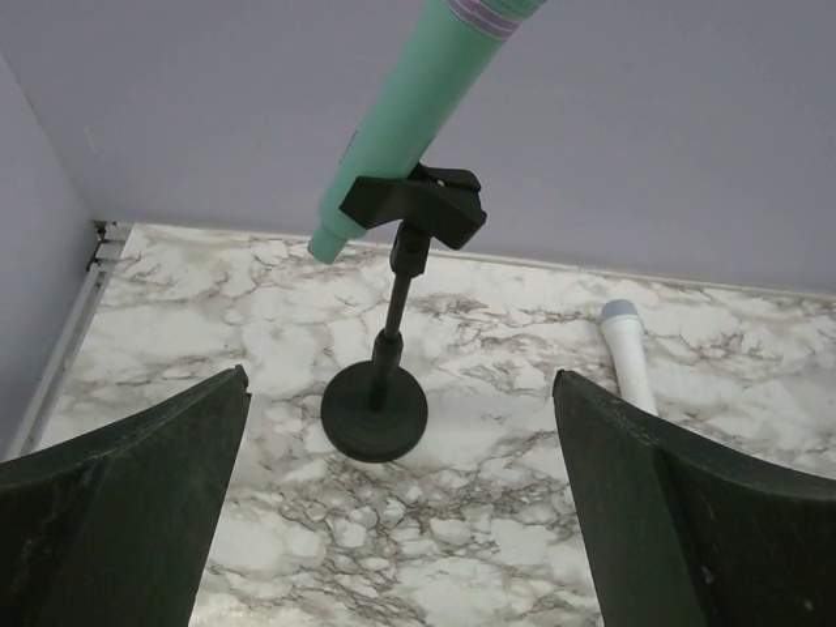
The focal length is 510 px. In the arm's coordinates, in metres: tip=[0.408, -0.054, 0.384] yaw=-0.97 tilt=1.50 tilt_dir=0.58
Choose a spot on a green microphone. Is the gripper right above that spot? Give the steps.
Green microphone: pixel (457, 38)
Spot straight below the gripper: (344, 585)
Error right in the picture ≈ 0.014 m
Error up in the picture ≈ 0.128 m
Picture right, in the arm's axes = (cos(yaw), sin(yaw)) = (cos(-0.97), sin(-0.97)) = (0.565, -0.825)
Picture up, in the arm's axes = (-sin(yaw), cos(yaw)) = (0.825, 0.565)
Move = error right * picture right + error up * picture up = 0.014 * (0.565, -0.825) + 0.128 * (0.825, 0.565) = (0.114, 0.061) m
New position = tip + move = (0.408, -0.054) + (0.114, 0.061) = (0.522, 0.007) m
Distance to move = sqrt(0.114^2 + 0.061^2) = 0.129 m
Lined up (within 0.02 m)? 0.129 >= 0.02, so no
